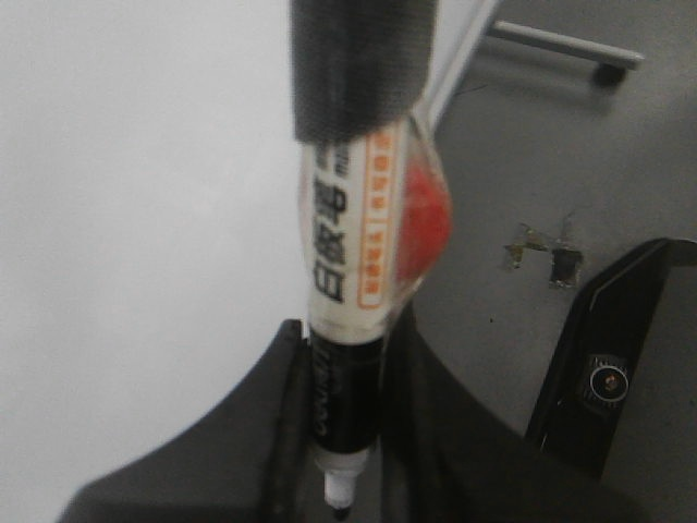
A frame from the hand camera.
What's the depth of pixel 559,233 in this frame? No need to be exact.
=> 100 centimetres.
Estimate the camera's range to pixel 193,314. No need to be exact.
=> 29 centimetres.
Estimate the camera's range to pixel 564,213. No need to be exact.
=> 101 centimetres.
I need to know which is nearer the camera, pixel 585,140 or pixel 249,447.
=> Pixel 249,447.
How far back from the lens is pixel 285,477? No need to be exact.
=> 7 centimetres.
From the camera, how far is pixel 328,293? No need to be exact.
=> 9 centimetres.
